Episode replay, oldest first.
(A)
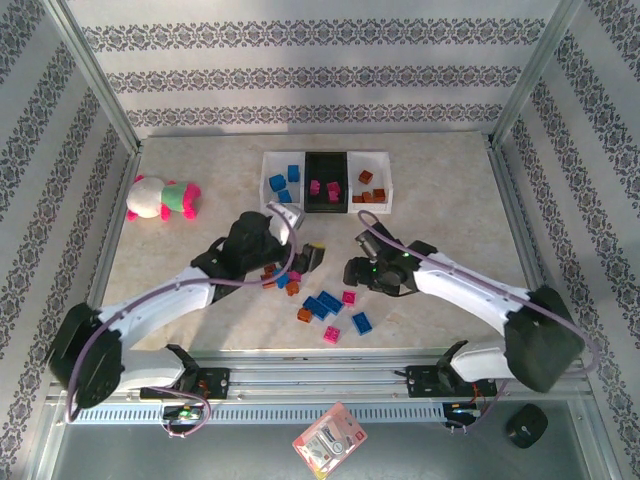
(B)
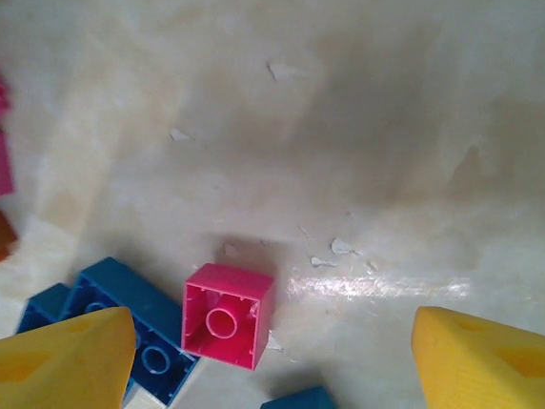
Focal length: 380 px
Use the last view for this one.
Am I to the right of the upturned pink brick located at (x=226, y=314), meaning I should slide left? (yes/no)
yes
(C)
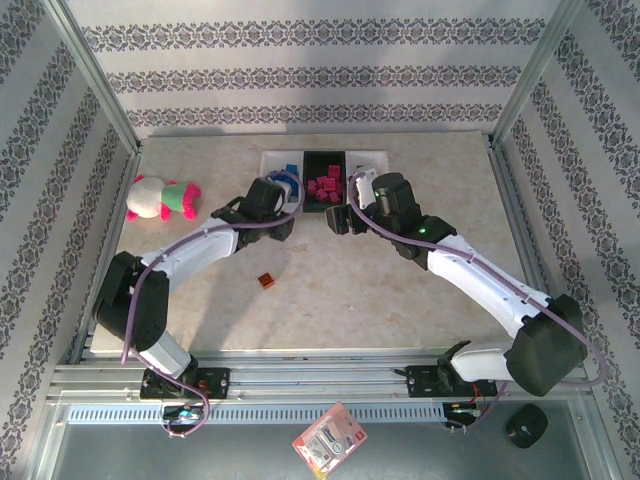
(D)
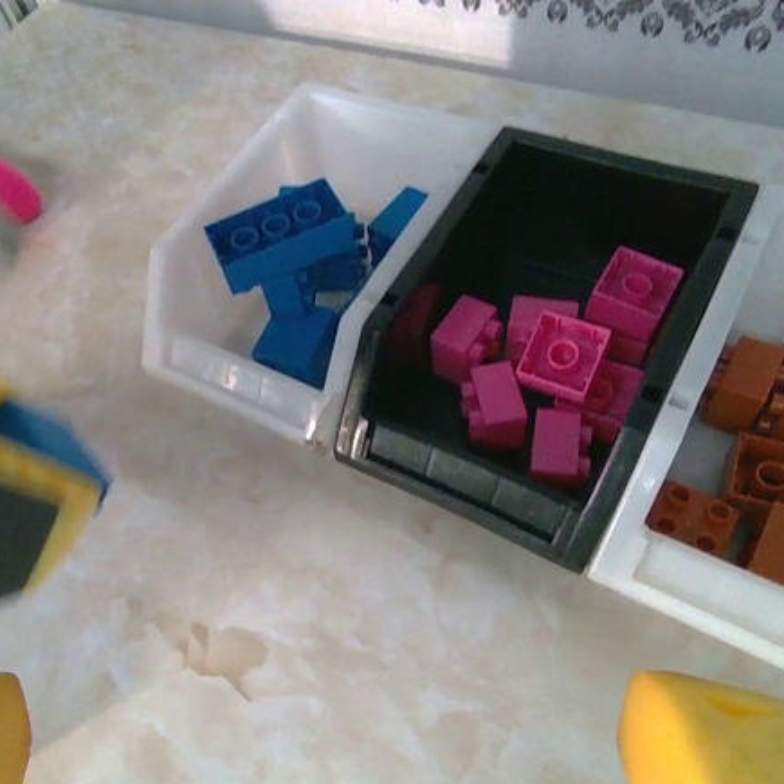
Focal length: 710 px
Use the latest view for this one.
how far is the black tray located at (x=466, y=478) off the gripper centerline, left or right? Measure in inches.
right: 2.4
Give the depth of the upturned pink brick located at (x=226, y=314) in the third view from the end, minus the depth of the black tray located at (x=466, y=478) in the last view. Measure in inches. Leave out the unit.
-5.9
